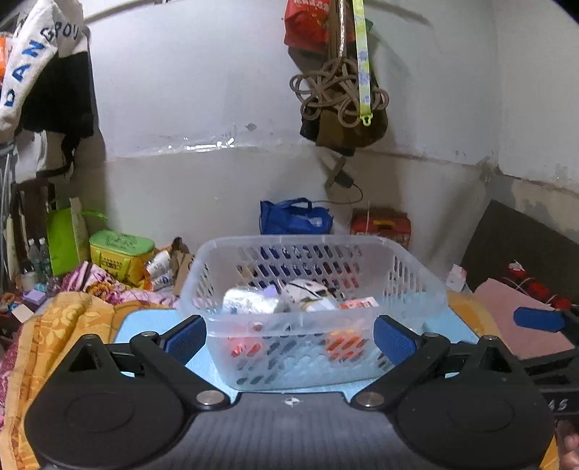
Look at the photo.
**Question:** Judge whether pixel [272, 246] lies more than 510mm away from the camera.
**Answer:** no

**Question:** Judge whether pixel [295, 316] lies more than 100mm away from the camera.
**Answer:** yes

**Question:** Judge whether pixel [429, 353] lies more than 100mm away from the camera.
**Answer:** no

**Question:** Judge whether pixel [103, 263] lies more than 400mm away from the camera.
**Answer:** yes

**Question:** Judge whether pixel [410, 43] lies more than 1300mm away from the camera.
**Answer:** no

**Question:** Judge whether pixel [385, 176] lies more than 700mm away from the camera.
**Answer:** yes

